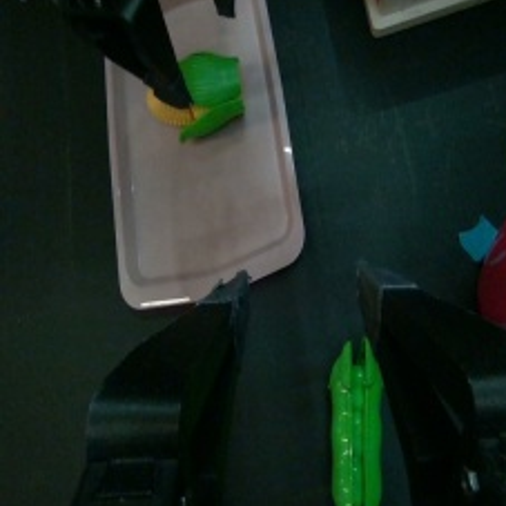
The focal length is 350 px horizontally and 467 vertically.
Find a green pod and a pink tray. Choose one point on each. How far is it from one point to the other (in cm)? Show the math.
Green pod: at (355, 386), depth ~ 25.0 cm
Pink tray: at (188, 217), depth ~ 31.2 cm
Difference in the image plane ~ 16.6 cm
Depth difference = 31.2 - 25.0 = 6.2 cm
Distance = sqrt(difference in the image plane**2 + depth difference**2) = sqrt(16.6**2 + 6.2**2) = 17.7 cm
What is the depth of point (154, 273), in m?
0.306
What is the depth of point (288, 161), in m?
0.302
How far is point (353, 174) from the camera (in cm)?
30.0
